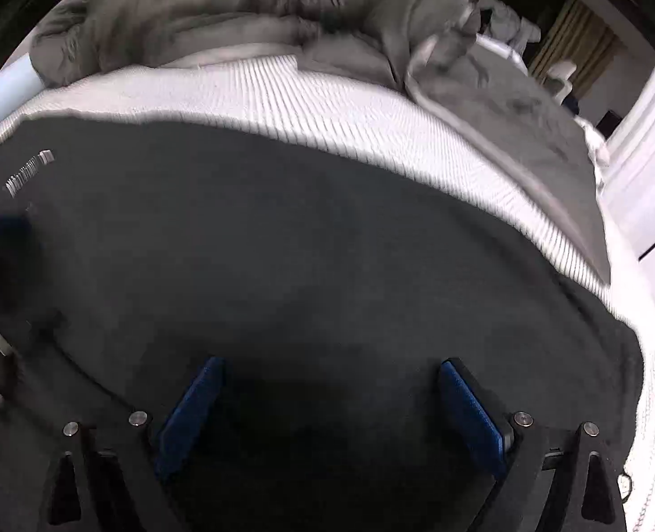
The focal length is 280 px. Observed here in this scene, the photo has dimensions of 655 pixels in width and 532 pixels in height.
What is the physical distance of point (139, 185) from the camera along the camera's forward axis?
0.163 metres

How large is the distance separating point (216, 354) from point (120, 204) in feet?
0.429

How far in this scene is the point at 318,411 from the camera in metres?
0.107

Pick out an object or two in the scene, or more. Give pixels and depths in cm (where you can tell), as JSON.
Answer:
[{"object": "pants", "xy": [319, 255], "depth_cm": 15.2}, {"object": "duvet", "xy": [239, 17]}, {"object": "logo", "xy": [27, 174]}, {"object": "blanket", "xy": [319, 107], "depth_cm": 30.5}]

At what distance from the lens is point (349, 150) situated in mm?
260

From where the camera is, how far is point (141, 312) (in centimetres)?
11.5

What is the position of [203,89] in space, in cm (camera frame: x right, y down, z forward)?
(-16.7, -24.3, 29.4)

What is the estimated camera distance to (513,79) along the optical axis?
36.3 cm

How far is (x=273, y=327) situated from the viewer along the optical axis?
0.412ft

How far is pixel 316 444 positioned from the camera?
0.323ft

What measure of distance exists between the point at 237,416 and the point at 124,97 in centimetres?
43.4

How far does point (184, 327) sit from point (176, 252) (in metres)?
0.046

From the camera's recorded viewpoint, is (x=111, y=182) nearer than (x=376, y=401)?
No

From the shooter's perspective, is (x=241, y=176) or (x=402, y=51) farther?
(x=402, y=51)

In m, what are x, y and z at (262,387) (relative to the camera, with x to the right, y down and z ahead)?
(-0.028, 0.052, 0.110)

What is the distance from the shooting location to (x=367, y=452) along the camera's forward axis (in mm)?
98

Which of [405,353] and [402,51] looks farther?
[402,51]

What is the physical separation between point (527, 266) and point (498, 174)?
20.2 cm
